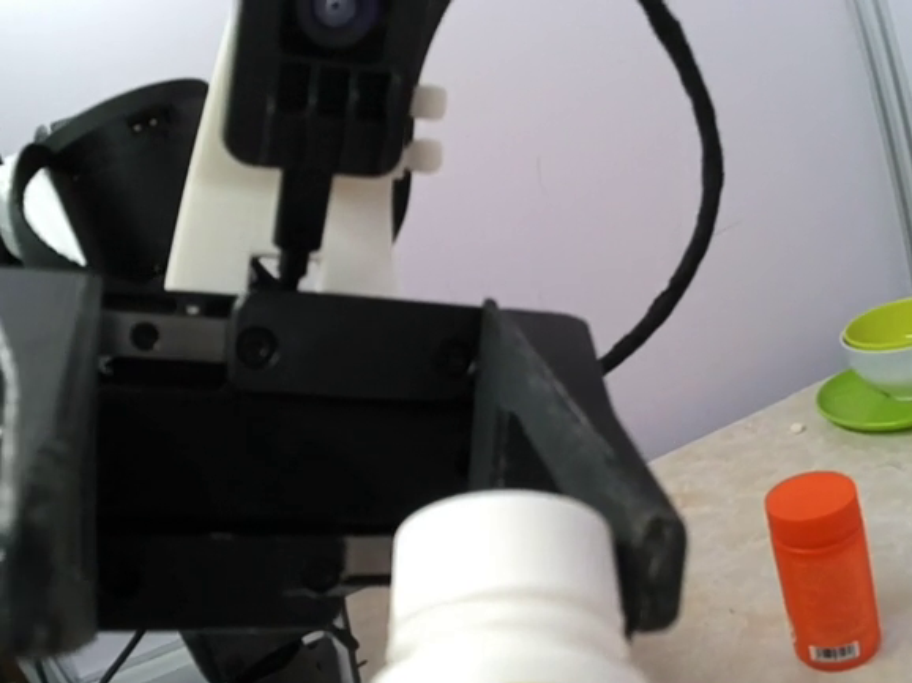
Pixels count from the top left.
Prompt: A shout from the camera bounces off each object. Which of the white bottle at (507, 655) or the orange bottle at (814, 519) sends its echo back slower?
Response: The orange bottle

Prompt: If the white bottle at (507, 655) and the orange bottle at (814, 519) were towed in a line straight toward the camera, would the orange bottle at (814, 519) be in front?
Response: No

Prompt: After rotating the image 180 degrees, is the white bottle at (507, 655) on the right or left of the orange bottle at (814, 519)?
Response: Right

Prompt: Would denying that the white bottle at (507, 655) is to the right of the orange bottle at (814, 519) be a mistake?
Response: No

